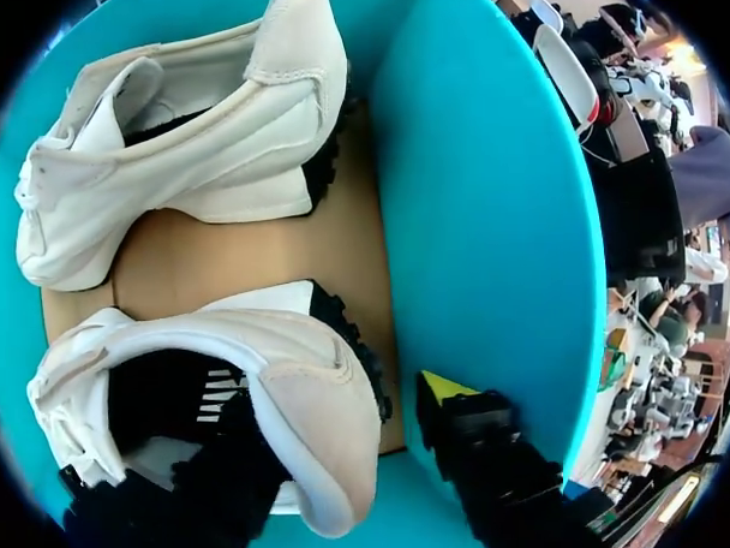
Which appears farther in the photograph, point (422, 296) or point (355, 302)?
point (355, 302)

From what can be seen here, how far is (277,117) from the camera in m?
0.074

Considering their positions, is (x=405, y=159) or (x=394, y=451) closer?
(x=405, y=159)

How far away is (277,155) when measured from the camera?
0.095 meters

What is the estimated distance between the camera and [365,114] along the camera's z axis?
0.169m

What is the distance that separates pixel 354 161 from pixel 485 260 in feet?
0.409

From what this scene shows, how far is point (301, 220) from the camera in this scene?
6.13 inches

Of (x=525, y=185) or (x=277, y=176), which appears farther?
(x=277, y=176)

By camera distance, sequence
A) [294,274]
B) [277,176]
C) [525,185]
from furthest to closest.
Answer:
1. [294,274]
2. [277,176]
3. [525,185]

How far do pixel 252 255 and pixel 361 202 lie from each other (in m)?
0.079

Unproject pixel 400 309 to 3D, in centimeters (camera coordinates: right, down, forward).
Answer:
(2.2, 2.2, 15.8)

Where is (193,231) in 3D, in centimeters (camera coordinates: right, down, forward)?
(-11.2, -2.8, 13.7)

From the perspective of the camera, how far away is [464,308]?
93 millimetres

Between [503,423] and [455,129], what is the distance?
4.06 inches

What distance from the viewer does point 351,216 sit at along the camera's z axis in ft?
0.538

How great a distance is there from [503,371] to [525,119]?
7.8 centimetres

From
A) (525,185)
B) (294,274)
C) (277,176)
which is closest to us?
(525,185)

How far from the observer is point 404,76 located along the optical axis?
0.106 meters

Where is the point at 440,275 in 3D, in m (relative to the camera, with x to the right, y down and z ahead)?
(0.033, 0.001, 0.109)

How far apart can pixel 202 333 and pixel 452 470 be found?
89 millimetres

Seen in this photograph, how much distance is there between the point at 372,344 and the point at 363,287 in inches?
1.51

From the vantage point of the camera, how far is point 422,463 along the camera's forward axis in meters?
0.140

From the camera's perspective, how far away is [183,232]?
5.33 inches
